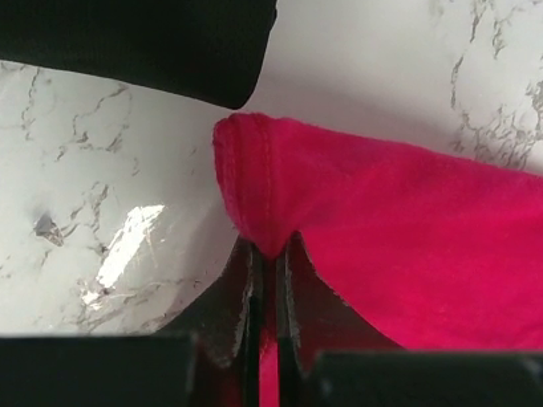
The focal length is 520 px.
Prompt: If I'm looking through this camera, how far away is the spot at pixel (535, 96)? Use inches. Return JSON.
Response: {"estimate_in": 7.1}

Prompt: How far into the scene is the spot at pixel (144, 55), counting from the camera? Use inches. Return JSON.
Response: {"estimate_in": 4.7}

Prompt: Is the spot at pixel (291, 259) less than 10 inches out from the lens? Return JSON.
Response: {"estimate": true}

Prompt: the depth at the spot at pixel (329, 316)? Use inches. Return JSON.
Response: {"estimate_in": 3.4}

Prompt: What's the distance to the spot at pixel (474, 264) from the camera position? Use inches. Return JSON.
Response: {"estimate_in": 7.5}

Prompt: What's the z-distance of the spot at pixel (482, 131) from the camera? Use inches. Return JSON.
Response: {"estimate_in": 7.1}

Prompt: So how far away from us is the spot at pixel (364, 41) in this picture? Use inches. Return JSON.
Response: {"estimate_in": 6.0}

